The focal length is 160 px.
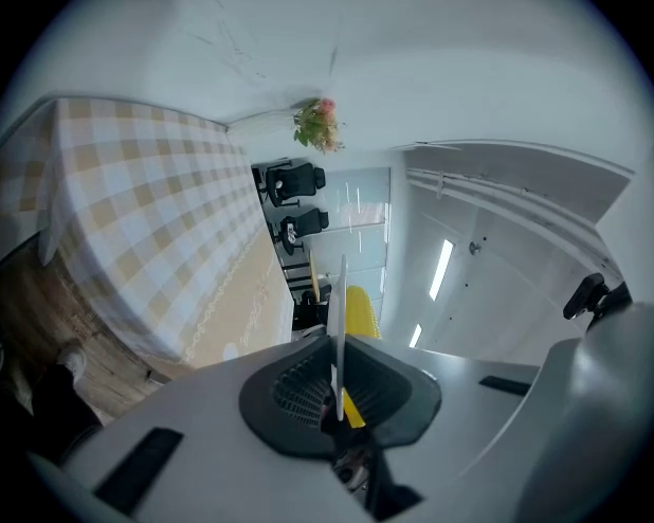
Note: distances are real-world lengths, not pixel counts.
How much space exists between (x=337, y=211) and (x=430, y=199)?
6.202 ft

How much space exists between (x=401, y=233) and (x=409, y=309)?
2.421 metres

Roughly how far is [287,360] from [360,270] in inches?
143.68

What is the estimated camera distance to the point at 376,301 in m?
4.288

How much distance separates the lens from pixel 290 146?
105.9 cm

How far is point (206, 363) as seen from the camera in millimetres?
222

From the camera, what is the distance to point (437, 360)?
0.203ft

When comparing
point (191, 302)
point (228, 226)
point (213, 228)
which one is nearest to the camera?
point (191, 302)

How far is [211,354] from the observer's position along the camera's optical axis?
0.790 ft

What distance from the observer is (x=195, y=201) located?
10.25 inches

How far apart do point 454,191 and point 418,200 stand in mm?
1306

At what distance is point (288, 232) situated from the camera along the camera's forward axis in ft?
7.985

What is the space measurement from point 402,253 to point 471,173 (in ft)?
7.261

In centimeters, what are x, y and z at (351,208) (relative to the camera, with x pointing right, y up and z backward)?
(45.8, 99.4, -284.4)

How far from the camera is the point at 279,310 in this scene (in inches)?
26.79

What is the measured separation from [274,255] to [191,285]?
0.516 metres

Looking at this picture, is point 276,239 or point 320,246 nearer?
point 276,239

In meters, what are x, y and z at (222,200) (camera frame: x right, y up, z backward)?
(-0.273, 0.158, -0.361)

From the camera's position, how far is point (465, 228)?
2234 millimetres

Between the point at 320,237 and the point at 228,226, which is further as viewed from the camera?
the point at 320,237

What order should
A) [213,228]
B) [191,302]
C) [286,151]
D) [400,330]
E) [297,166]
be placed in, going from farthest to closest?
[400,330] > [297,166] > [286,151] > [213,228] > [191,302]

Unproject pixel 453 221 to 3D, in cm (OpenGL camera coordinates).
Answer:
(233.3, 73.2, -242.9)

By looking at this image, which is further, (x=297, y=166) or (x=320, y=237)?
(x=320, y=237)
